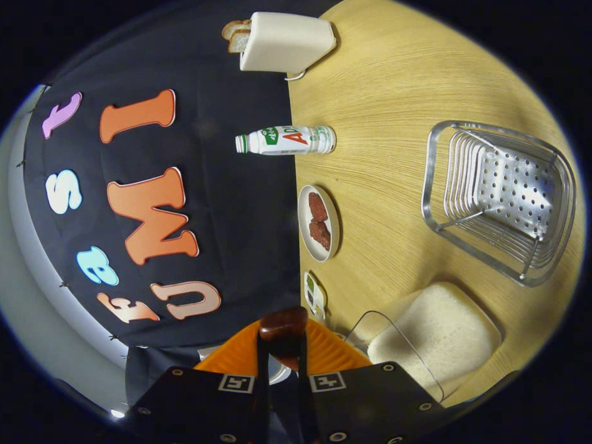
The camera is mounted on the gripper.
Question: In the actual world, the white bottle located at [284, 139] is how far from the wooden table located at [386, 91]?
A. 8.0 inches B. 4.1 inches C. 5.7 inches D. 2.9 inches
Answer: A. 8.0 inches

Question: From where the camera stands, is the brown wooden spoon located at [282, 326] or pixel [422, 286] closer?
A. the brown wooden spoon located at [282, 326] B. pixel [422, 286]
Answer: A. the brown wooden spoon located at [282, 326]

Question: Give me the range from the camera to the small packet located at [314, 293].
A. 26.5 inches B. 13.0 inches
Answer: A. 26.5 inches

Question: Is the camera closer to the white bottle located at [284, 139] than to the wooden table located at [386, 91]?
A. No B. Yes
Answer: A. No

